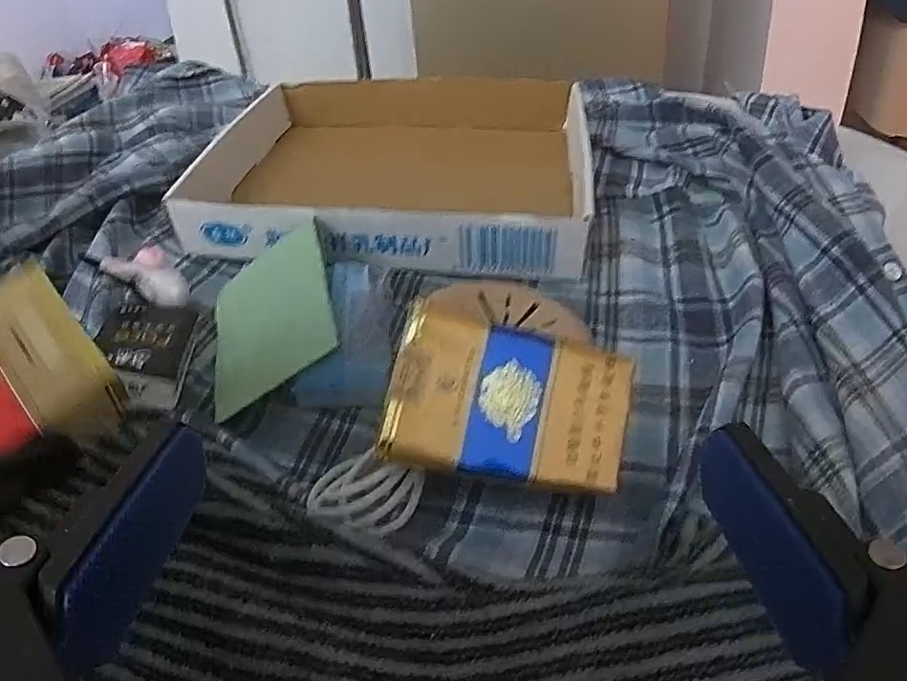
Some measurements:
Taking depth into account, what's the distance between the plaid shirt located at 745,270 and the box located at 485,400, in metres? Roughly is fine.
I get 0.18 metres.
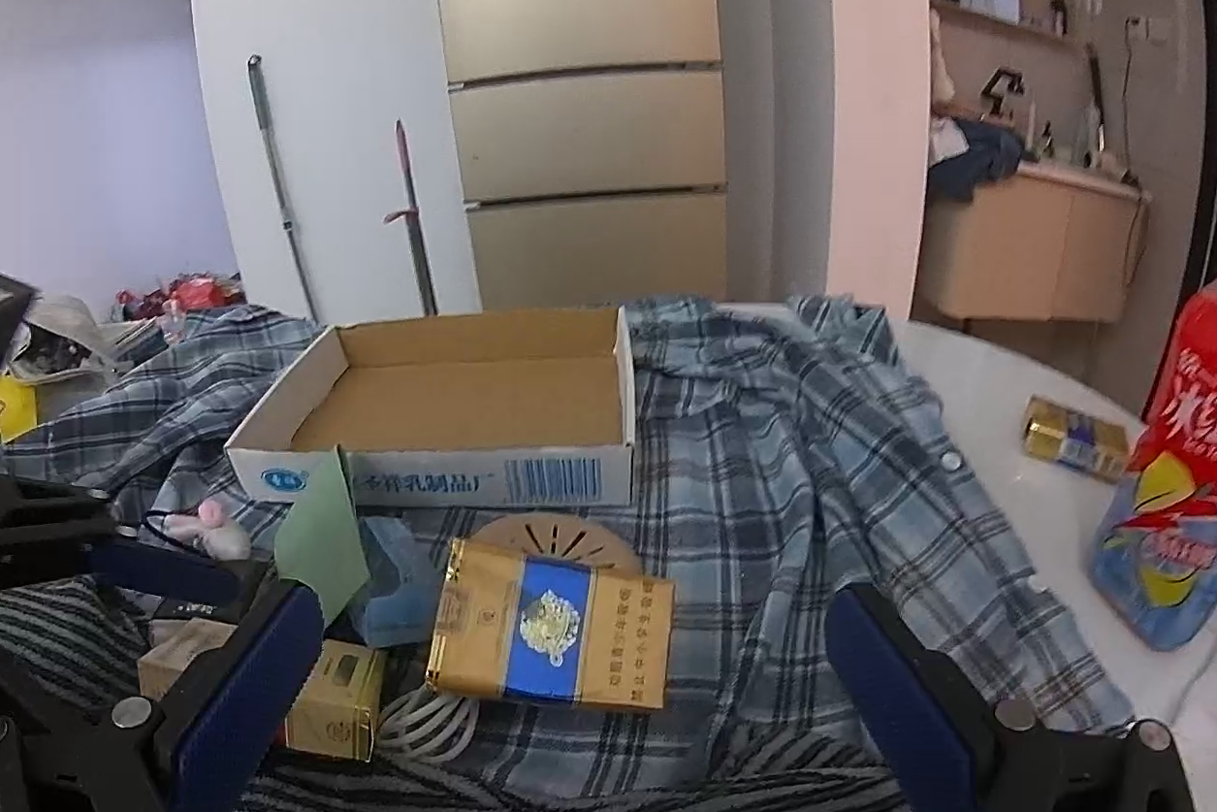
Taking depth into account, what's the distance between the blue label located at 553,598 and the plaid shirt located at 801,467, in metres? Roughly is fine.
I get 0.17 metres.
